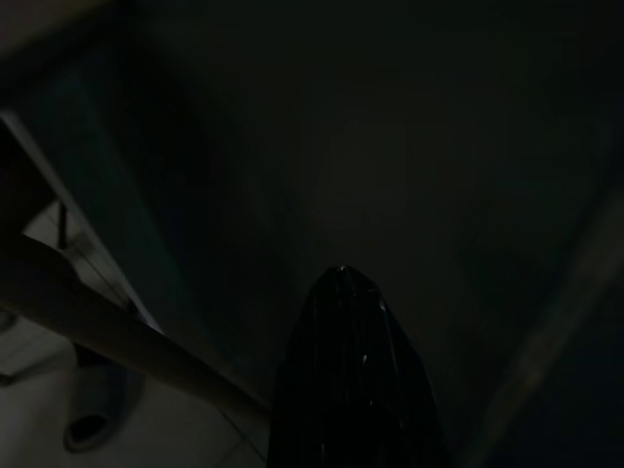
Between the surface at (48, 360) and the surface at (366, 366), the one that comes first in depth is the surface at (366, 366).
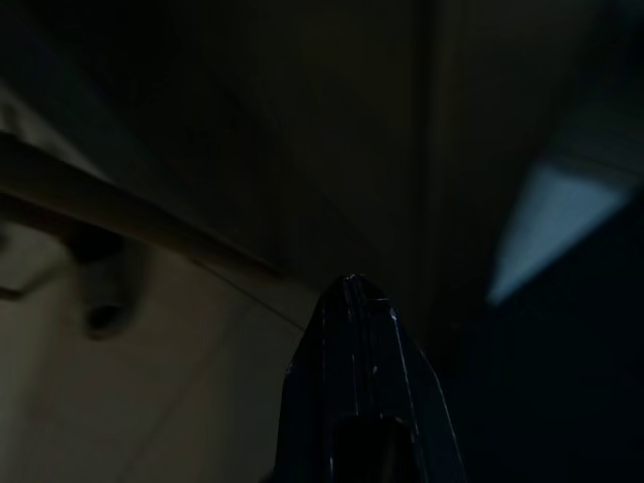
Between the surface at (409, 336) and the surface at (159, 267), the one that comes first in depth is the surface at (409, 336).
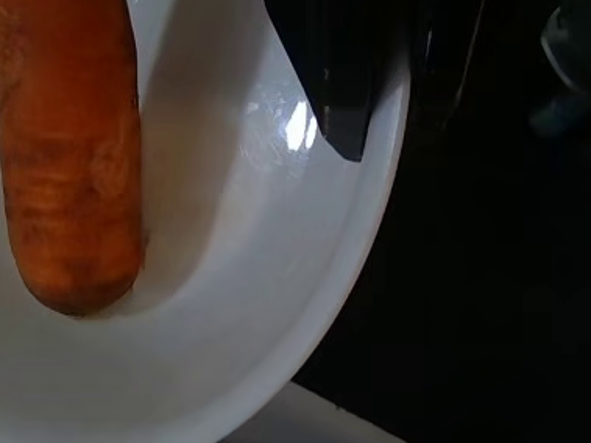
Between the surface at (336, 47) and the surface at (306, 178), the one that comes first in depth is the surface at (336, 47).
